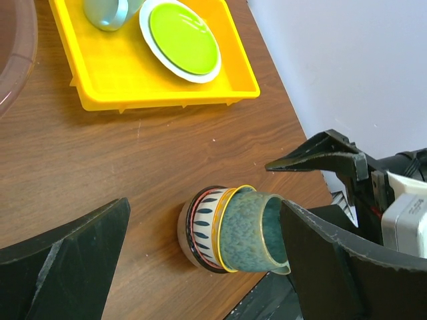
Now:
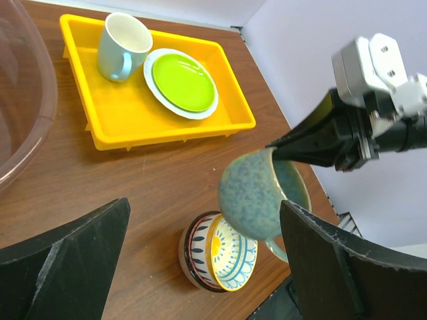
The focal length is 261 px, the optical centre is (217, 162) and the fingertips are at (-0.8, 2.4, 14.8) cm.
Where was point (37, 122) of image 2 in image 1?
[9, 62]
